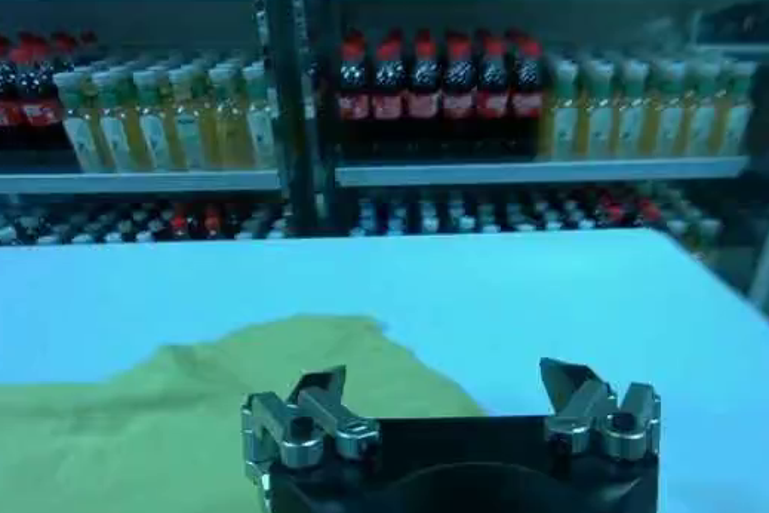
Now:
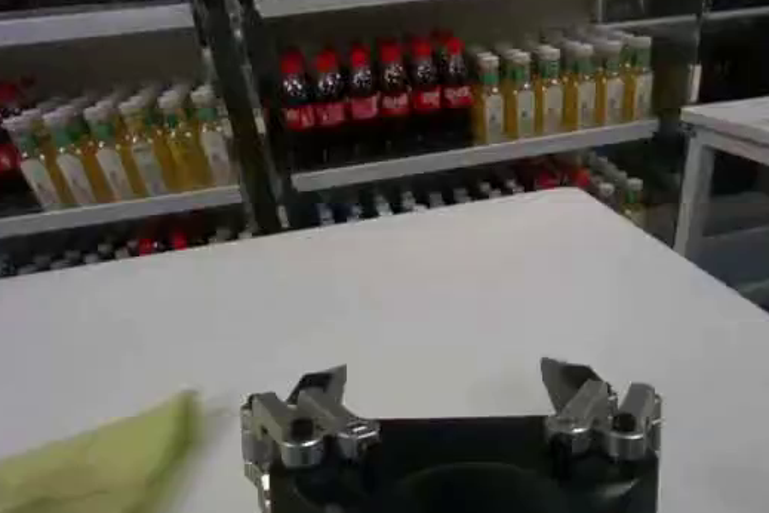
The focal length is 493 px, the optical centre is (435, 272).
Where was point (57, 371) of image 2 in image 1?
out of view
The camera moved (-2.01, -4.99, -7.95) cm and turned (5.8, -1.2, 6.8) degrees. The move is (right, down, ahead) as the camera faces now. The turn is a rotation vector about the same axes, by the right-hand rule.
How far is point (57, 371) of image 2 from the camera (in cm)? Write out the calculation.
Match in image 1: out of view, so can't triangulate
Depth ~ 41.7 cm
